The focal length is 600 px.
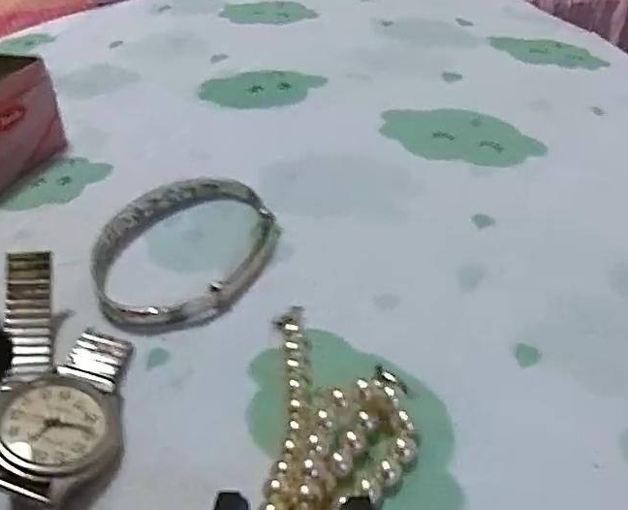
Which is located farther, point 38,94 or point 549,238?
point 38,94

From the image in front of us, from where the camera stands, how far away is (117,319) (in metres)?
0.177

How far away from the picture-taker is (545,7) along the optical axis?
3.639 feet

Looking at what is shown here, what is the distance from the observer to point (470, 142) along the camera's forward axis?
0.245 m

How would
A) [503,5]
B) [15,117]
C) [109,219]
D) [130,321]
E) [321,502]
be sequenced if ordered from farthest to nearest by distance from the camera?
[503,5] → [15,117] → [109,219] → [130,321] → [321,502]

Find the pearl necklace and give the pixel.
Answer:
(336, 450)

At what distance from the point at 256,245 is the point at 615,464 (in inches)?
5.10

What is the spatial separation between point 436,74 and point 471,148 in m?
0.076

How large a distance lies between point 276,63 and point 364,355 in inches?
8.35

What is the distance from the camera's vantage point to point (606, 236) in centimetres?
19.3

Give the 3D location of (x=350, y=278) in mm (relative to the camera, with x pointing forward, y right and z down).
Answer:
(186, 11, 7)

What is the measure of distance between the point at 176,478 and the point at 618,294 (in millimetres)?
142

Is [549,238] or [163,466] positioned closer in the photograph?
[163,466]

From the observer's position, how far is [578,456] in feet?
0.421

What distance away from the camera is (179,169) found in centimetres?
24.5

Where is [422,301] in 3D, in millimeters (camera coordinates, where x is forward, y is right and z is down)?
(176, 32, 13)

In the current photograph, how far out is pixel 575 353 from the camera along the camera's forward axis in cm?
15.4

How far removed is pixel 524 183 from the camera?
0.220 meters
